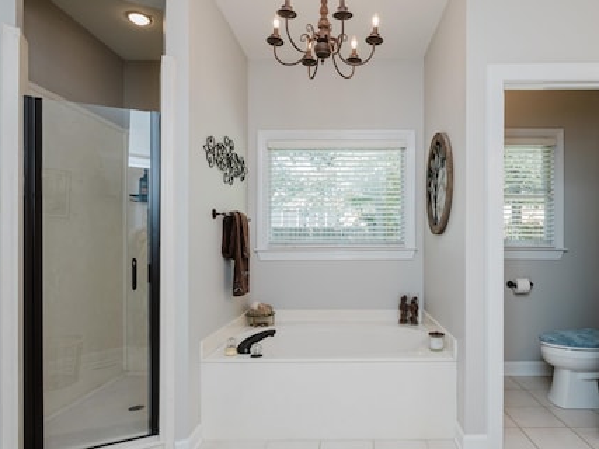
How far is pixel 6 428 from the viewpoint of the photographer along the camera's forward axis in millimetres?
1812

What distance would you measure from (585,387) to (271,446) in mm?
2196

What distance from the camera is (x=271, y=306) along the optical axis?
3.38 metres

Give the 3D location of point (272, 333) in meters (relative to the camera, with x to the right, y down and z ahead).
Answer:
(-0.19, 0.80, 2.89)

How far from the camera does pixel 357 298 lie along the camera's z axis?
11.1 ft

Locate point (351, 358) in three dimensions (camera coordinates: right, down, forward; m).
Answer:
(0.32, 0.81, 2.38)

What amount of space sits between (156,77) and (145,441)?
9.14ft

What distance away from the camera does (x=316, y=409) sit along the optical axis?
2.35 metres

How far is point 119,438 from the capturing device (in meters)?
2.07

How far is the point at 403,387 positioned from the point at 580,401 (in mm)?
1391

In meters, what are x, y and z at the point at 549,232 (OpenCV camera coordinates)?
(2.13, 0.07, 3.37)

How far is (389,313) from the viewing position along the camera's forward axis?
11.0ft

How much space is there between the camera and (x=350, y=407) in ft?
7.69

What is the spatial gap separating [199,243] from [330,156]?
1.55 m

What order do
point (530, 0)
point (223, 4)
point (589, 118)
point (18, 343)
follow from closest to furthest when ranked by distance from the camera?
1. point (18, 343)
2. point (530, 0)
3. point (223, 4)
4. point (589, 118)

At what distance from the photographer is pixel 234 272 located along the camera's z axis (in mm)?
2721

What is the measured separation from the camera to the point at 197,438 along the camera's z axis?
2.25 m

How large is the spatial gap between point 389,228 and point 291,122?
122cm

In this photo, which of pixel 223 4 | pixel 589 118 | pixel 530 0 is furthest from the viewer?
pixel 589 118

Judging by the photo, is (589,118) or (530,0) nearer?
(530,0)

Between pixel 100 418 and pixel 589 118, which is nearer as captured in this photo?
pixel 100 418

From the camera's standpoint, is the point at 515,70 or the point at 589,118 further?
the point at 589,118

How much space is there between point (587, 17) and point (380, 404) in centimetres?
245
